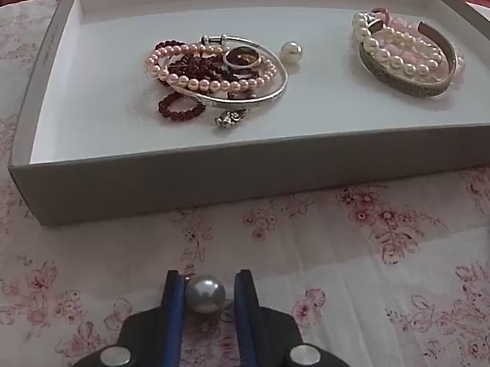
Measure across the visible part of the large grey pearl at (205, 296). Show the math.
Actual size ≈ 1.3 cm
Edge pixels: (205, 274), (205, 314)
Apparent size = 314 − 274 = 40 px
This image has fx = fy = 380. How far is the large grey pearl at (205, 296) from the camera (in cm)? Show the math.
Distance = focal length × actual size ÷ apparent size = 380 × 1.3 ÷ 40 = 12.3 cm
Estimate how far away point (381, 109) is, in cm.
19.3
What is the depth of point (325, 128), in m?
0.182
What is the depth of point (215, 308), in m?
0.120
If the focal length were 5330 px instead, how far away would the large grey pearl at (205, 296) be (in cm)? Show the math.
Distance = focal length × actual size ÷ apparent size = 5330 × 1.3 ÷ 40 = 173.2 cm
